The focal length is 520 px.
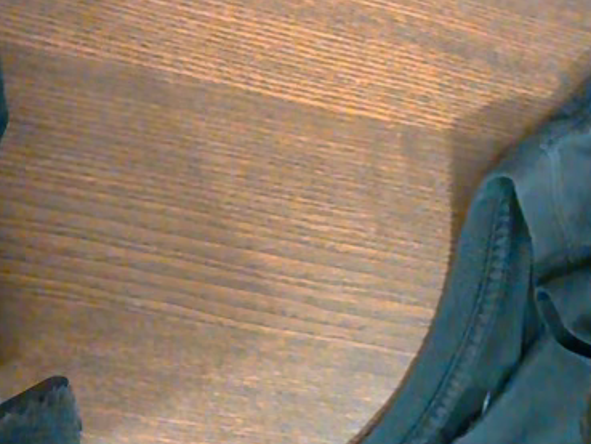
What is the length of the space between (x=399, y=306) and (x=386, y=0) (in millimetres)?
140

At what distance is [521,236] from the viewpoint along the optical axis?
235 mm

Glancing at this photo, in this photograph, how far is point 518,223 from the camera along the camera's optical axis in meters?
0.23

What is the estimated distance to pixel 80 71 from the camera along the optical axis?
0.747 feet

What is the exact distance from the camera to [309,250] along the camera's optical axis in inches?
9.21

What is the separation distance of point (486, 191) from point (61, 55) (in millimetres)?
195

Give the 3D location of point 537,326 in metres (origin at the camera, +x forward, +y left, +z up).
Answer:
(0.238, -0.115, -0.049)

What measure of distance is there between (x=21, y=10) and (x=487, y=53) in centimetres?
20.5

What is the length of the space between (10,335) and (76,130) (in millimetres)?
91

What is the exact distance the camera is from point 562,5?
238mm

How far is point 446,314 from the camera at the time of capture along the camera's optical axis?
0.24 m

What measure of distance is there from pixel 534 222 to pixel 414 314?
71 millimetres

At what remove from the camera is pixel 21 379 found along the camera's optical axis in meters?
0.23

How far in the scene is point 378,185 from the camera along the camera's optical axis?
0.771 ft

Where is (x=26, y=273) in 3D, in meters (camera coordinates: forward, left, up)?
(0.228, 0.113, -0.022)

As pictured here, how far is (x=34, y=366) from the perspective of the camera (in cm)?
22.9

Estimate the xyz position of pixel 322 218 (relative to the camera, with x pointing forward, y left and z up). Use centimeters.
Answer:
(23.4, -1.3, 0.1)
